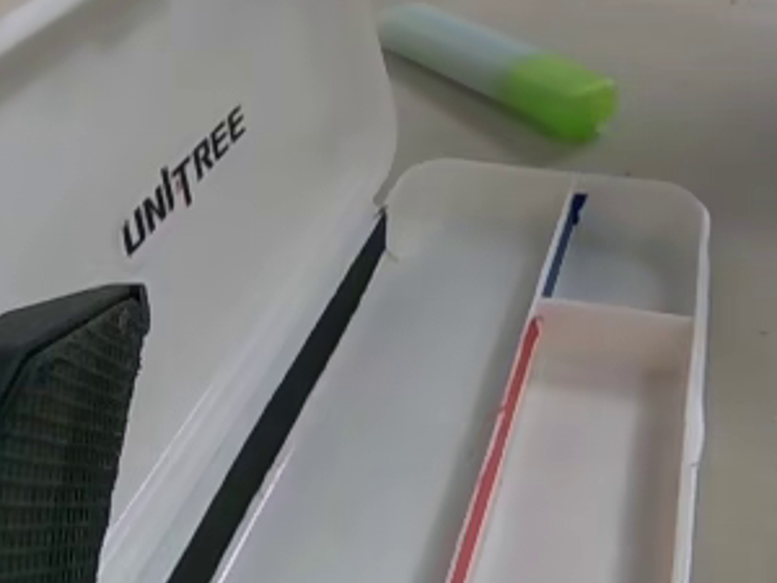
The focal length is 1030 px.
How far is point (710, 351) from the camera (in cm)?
24.0
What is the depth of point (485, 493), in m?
0.199
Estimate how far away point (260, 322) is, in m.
0.229
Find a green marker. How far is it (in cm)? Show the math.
Pixel: (565, 99)
Opposite edges: (483, 95), (510, 36)
Size in pixels = √((510 − 483)² + (95 − 36)²) = 65 px
Real size ≈ 2.3 cm
Depth = focal length × real size ÷ size in pixels = 1030 × 2.3 ÷ 65 = 36.4 cm
